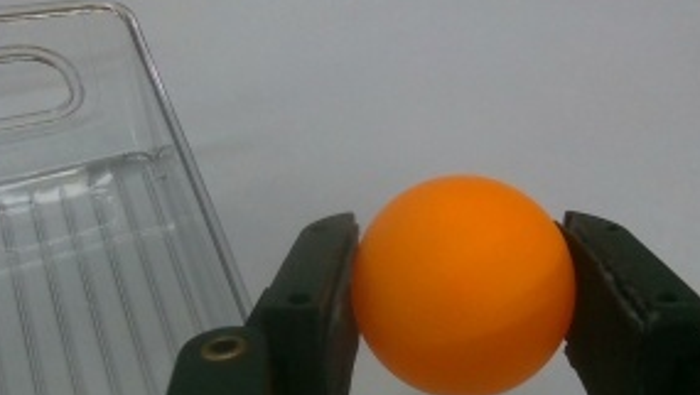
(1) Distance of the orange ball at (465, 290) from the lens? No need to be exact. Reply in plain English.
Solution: Its depth is about 71 mm.
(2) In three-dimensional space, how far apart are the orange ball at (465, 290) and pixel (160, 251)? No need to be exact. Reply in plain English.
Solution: Around 166 mm, point to point.
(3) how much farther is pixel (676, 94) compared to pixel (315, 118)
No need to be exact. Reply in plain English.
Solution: by 59 mm
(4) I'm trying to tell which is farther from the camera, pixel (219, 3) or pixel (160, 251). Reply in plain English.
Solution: My answer is pixel (219, 3).
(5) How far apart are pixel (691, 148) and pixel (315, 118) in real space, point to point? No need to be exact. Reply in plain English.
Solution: It's about 218 mm.
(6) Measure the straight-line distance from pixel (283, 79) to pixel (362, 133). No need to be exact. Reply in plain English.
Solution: Around 48 mm.
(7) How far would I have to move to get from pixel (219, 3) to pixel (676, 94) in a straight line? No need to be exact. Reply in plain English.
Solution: The distance is about 275 mm.
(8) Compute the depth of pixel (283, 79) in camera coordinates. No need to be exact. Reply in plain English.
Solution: About 269 mm from the camera.
